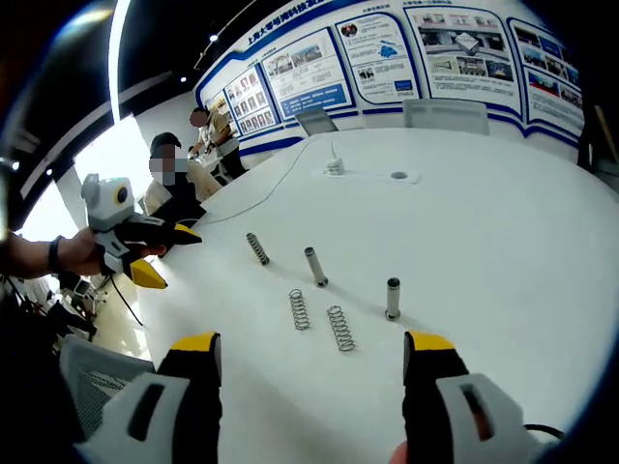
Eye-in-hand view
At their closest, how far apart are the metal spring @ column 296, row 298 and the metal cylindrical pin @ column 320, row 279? 22 mm
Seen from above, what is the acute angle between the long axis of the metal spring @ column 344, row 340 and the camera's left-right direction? 79°
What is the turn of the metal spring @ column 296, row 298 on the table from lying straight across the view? 76°
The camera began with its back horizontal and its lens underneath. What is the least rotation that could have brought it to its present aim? 56°
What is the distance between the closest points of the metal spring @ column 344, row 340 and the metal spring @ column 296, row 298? 23 mm
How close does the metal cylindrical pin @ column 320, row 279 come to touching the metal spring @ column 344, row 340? 37 mm
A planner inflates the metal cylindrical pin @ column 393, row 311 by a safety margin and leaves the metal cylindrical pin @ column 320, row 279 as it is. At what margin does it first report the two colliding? 83 mm
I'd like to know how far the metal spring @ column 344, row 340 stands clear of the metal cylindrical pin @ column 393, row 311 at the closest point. 41 mm
